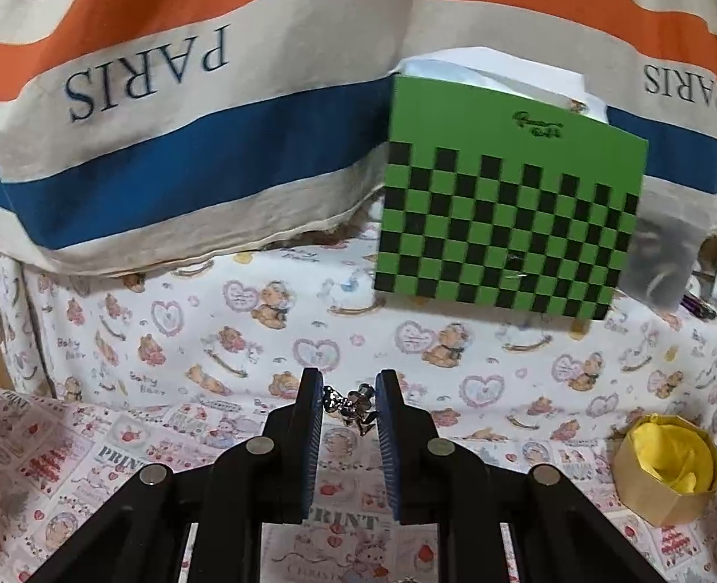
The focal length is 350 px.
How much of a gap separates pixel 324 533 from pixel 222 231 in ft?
0.728

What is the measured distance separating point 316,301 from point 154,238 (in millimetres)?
132

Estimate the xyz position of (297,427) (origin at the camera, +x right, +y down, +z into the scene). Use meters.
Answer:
(-0.016, 0.035, 0.085)

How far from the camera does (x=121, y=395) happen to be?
1.008ft

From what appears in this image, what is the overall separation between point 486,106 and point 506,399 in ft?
0.715

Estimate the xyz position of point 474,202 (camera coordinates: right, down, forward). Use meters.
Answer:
(0.068, -0.052, 0.192)

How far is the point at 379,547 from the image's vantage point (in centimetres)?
17.9

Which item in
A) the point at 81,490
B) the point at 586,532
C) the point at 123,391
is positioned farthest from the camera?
the point at 123,391

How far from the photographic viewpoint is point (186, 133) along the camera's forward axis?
0.198 m

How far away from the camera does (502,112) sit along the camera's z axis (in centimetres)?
16.9

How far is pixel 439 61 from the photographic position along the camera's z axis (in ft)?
0.658

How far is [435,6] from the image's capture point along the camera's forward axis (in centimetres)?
22.8

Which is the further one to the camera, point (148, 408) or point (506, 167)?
point (148, 408)

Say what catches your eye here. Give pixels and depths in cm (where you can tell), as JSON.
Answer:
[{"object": "printed cloth", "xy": [118, 456], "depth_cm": 21.5}, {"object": "small silver charm", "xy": [350, 408]}, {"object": "box", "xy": [668, 470]}]

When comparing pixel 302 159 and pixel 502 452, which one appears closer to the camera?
pixel 302 159

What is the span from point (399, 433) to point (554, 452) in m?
0.273

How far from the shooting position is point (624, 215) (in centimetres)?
18.0

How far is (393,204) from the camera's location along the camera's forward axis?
0.654 feet
